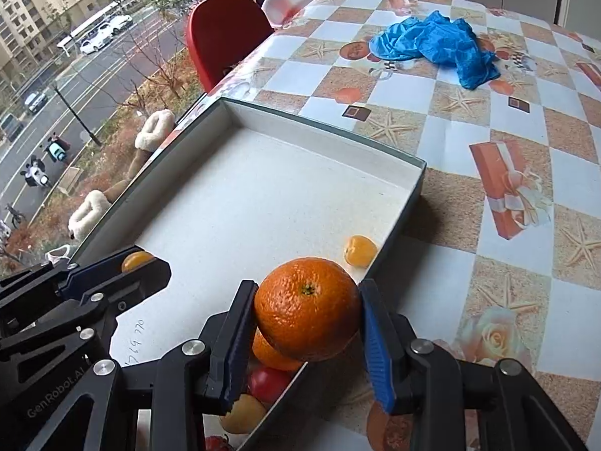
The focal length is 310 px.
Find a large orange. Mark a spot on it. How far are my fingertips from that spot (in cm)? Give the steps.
Where the fingertips would meet: at (309, 296), depth ~ 12.9 cm
Large orange: at (307, 309), depth ~ 9.1 cm
Forward = object depth - fingertip depth = 9.1 - 12.9 = -3.8 cm
Right of the fingertips ~ -0.1 cm
Down from the fingertips ~ -0.7 cm
Total distance = sqrt(forward**2 + right**2 + down**2) = sqrt((-3.8)**2 + (-0.1)**2 + (-0.7)**2) = 3.9 cm
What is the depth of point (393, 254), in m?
0.199
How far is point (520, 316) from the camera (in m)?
0.153
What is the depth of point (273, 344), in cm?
9.5
